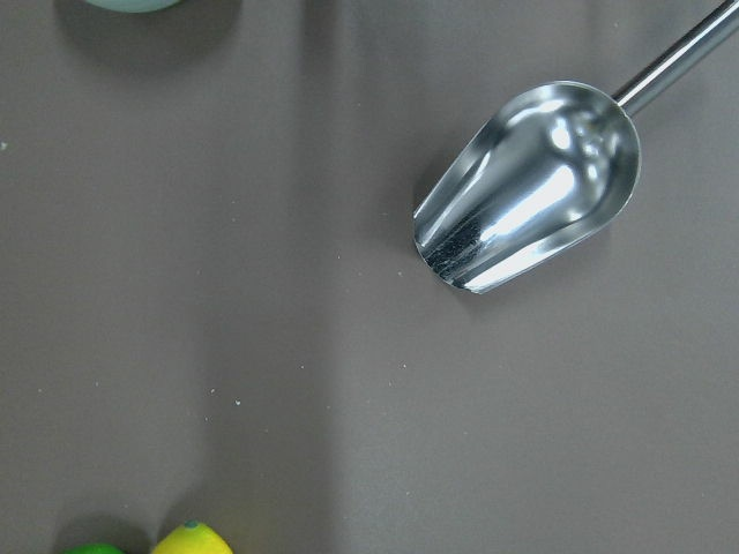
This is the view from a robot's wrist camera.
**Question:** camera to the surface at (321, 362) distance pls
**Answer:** around 37.2 centimetres

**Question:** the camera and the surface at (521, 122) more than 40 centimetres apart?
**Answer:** no

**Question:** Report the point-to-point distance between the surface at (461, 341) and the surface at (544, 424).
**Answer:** around 8.0 centimetres

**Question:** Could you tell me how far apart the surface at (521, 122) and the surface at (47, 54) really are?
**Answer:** around 33.5 centimetres

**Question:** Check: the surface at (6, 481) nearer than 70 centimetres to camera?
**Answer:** yes

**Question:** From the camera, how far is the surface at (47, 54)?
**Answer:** around 38.0 centimetres

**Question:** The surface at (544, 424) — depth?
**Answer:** around 36.7 centimetres

